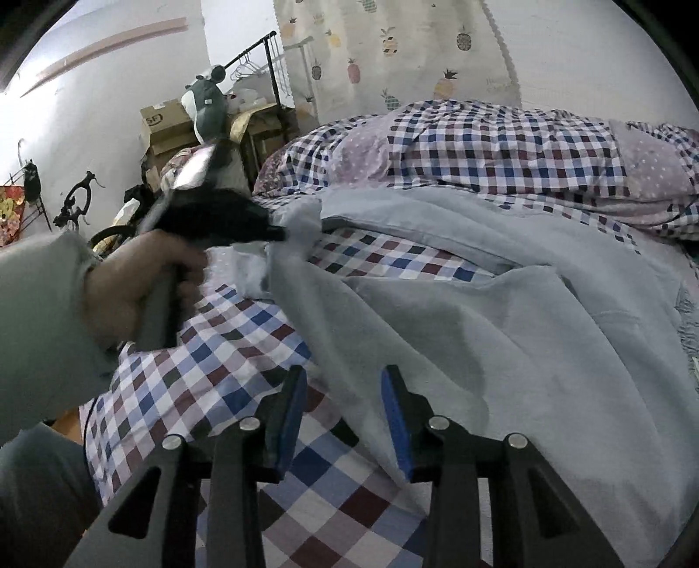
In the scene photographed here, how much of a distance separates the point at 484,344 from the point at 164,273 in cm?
27.3

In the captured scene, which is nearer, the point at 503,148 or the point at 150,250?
the point at 150,250

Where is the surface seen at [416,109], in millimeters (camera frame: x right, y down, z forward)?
(232, -634, 694)

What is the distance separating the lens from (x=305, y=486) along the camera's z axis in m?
0.16

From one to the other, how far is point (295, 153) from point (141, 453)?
0.97m

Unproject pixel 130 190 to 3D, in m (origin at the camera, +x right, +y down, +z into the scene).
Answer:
(-1.405, -0.743, 1.231)

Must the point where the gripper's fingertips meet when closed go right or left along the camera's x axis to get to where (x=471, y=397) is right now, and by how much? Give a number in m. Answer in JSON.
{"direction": "right", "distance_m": 0.089}

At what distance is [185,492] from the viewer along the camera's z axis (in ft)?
0.17

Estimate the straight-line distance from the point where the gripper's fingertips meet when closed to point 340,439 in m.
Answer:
0.10

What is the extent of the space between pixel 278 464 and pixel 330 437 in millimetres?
148

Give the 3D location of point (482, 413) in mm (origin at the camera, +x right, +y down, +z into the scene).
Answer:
(95, 76, 159)

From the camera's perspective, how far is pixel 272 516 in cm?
14.0

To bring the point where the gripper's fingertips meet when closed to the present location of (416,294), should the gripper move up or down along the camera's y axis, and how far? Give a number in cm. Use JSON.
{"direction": "up", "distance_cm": 4.6}

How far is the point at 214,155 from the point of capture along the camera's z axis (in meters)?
0.23

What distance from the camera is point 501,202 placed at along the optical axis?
0.51m

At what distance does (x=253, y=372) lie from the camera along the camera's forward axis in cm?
26.6

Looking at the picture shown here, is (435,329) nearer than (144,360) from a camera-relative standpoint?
Yes

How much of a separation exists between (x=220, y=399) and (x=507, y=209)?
1.941ft

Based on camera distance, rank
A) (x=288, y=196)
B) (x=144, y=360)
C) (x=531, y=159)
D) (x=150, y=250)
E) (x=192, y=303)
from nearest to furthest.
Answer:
(x=150, y=250), (x=192, y=303), (x=144, y=360), (x=531, y=159), (x=288, y=196)

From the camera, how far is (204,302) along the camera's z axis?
15.78 inches

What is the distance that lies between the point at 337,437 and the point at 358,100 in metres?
1.43

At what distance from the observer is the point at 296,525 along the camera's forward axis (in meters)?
0.14

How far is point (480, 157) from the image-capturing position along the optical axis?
552 mm

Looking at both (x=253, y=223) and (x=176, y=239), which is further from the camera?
(x=253, y=223)

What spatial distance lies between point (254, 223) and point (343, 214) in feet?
1.20

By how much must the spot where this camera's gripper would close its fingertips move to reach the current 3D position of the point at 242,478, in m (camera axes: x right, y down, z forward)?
(-0.027, 0.007, -0.076)

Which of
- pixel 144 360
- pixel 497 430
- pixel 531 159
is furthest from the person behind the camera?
pixel 531 159
